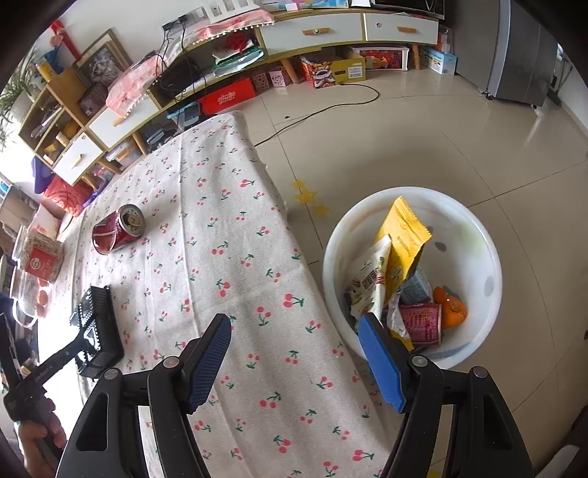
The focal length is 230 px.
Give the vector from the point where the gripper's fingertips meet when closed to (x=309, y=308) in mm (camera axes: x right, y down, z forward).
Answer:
(11, 5, 56)

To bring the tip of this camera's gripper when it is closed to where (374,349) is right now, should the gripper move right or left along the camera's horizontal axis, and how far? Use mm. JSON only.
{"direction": "right", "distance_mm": 34}

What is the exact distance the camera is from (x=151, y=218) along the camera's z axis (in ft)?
0.877

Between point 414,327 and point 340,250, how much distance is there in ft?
0.381

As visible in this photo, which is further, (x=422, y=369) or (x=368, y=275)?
(x=368, y=275)

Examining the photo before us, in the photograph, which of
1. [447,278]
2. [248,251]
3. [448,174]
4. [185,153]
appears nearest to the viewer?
[248,251]

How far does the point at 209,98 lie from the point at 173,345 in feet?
3.635

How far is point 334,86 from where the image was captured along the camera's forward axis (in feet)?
2.720

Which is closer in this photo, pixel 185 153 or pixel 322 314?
pixel 322 314

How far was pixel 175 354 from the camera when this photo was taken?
0.189 meters

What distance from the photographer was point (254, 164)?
26.9 cm

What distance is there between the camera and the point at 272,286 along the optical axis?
0.201 m

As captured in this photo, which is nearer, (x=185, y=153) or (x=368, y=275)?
(x=368, y=275)

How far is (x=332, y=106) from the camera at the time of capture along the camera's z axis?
2.498ft

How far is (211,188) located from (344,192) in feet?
1.386

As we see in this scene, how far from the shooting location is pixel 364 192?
1.909 feet

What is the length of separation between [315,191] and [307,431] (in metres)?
0.575

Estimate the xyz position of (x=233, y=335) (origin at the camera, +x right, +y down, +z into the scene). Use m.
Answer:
(-0.054, 0.067, 0.184)

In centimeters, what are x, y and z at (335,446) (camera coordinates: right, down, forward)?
(3.2, 15.3, 13.6)

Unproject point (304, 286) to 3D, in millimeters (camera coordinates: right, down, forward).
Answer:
(7, 24, 194)

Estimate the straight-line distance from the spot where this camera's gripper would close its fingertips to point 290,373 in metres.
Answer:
0.069

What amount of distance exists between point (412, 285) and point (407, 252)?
0.223 ft

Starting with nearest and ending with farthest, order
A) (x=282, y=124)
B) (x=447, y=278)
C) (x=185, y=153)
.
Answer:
(x=447, y=278)
(x=185, y=153)
(x=282, y=124)

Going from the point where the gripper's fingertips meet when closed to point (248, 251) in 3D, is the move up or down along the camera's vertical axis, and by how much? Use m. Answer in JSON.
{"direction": "up", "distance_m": 0.044}

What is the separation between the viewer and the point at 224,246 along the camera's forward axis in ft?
0.730

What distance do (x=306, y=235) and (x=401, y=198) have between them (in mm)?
378

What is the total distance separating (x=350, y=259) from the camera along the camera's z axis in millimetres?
251
